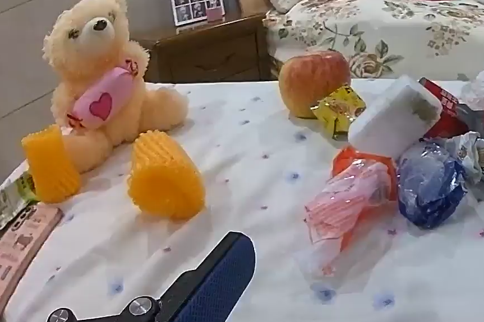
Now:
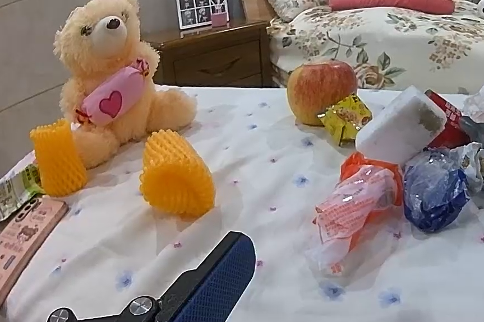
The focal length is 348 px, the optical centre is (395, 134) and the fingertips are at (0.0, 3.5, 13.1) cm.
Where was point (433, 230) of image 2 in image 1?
[429, 226]
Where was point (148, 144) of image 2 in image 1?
[136, 147]
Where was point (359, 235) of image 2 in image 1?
[351, 234]
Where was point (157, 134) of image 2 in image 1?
[145, 136]
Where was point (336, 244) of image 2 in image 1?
[326, 245]
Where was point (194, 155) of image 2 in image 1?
[182, 156]
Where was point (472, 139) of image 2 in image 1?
[469, 128]
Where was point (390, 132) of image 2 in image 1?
[382, 124]
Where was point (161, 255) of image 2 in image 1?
[151, 260]
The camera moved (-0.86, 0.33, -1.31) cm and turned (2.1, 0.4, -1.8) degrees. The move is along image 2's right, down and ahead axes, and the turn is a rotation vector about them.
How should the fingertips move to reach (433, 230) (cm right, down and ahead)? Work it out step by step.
Match in image 1: (429, 226)
Lens distortion: too large to triangulate
Estimated depth ≈ 26.4 cm
Right of the camera ≈ 3.0 cm
Down from the camera ≈ 7.6 cm
From the fingertips = (right, down, depth) - fingertips = (3.0, 7.6, 26.4) - (0.0, 3.5, 13.1) = (3.0, 4.1, 13.3) cm
Between the fingers? no
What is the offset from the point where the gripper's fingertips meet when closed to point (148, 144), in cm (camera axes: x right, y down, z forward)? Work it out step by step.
Match in image 1: (136, 147)
Lens distortion: too large to triangulate
Estimated depth ≈ 25.0 cm
Right of the camera ≈ -21.8 cm
Down from the camera ≈ 0.9 cm
From the fingertips = (right, down, depth) - fingertips = (-21.8, 0.9, 25.0) - (0.0, 3.5, 13.1) = (-21.8, -2.6, 11.9) cm
Between the fingers? no
